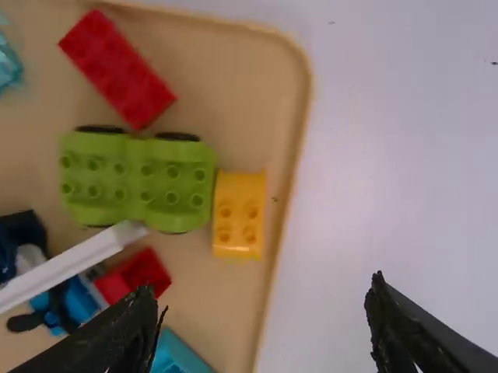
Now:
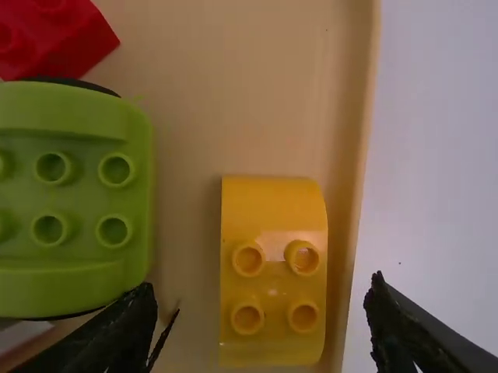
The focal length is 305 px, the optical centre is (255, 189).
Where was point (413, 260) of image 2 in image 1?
[326, 218]
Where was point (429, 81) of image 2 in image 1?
[346, 118]
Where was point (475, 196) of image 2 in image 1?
[367, 185]
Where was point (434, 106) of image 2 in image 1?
[347, 133]
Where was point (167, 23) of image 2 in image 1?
[196, 86]
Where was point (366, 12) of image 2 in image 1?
[308, 78]
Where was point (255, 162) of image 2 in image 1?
[240, 161]
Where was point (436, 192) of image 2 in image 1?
[344, 182]
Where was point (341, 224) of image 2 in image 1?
[285, 196]
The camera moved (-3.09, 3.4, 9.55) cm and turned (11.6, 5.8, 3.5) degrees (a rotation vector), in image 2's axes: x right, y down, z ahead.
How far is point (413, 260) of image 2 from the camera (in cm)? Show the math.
In image 1: (326, 218)
Lens distortion: small
With the camera's turn undone = (326, 218) rotated by (-11.6, -5.8, -3.5) degrees = (300, 278)
Parallax in x = 300 - 413 = -113 px
Pixels from centre = 300 - 255 = 45 px
Depth = (focal length * move right - pixels from centre * move ahead) / parallax = (305 * (-3.09) - 45 * 9.55) / (-113) = (-942.45 - 429.75) / (-113) = -1372.2 / (-113) = 12.1 cm
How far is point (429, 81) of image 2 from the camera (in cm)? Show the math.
In image 1: (346, 118)
Lens distortion: small
With the camera's turn undone = (346, 118) rotated by (-11.6, -5.8, -3.5) degrees = (309, 178)
Parallax in x = 309 - 429 = -120 px
Pixels from centre = 309 - 255 = 54 px
Depth = (focal length * move right - pixels from centre * move ahead) / parallax = (305 * (-3.09) - 54 * 9.55) / (-120) = (-942.45 - 515.7) / (-120) = -1458.15 / (-120) = 12.2 cm
